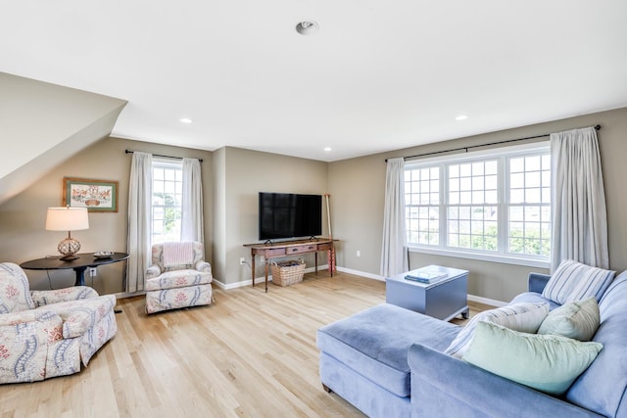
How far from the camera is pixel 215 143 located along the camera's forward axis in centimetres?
444

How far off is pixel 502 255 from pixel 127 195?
217 inches

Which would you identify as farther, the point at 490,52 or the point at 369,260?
the point at 369,260

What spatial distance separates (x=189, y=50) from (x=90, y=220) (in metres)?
3.30

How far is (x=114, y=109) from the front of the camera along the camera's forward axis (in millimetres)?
2594

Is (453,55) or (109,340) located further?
(109,340)

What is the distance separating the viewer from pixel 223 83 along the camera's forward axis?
2.37 m

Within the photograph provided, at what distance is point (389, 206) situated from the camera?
493 centimetres

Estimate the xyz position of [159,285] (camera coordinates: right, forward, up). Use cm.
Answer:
(-197, 349, -97)

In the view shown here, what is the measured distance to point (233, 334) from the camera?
2.96 m

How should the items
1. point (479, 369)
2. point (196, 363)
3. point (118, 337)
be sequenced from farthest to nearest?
point (118, 337)
point (196, 363)
point (479, 369)

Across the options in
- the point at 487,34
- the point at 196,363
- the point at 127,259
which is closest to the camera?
the point at 487,34

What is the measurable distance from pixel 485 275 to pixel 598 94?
245cm

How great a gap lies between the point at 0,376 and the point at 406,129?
4.64m

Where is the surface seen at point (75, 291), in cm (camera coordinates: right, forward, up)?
(-246, 283, -85)

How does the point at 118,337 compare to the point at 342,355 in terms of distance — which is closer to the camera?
the point at 342,355

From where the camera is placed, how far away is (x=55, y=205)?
11.9 feet

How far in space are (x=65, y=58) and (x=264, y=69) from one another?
1392 millimetres

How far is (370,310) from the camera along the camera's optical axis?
89.0 inches

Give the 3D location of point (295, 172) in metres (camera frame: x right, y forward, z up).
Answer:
(-0.37, 5.59, 0.74)

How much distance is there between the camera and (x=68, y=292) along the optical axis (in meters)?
2.79

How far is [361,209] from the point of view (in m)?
5.55

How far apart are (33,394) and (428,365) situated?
9.00ft
